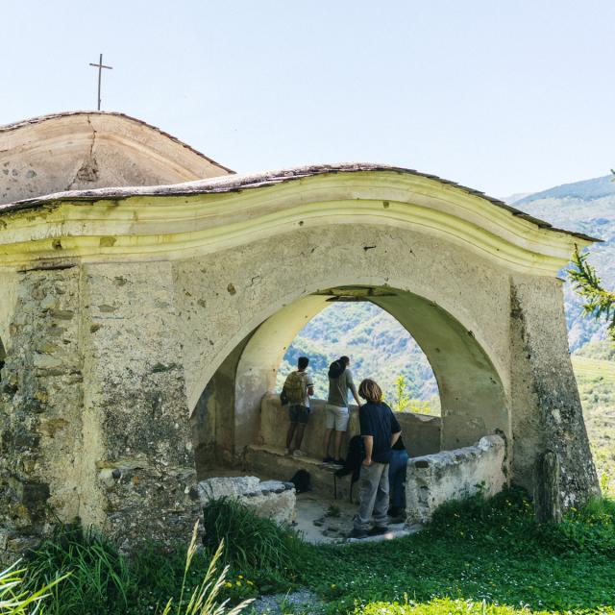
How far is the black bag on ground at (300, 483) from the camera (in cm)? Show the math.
Edges: (300, 469), (300, 493)
Physical size: about 32.7 cm
Apparent size = 493 - 469 = 24 px
Focal length: about 760 px
Depth = focal length * physical size / apparent size = 760 * 32.7 / 24 = 1035.5 cm
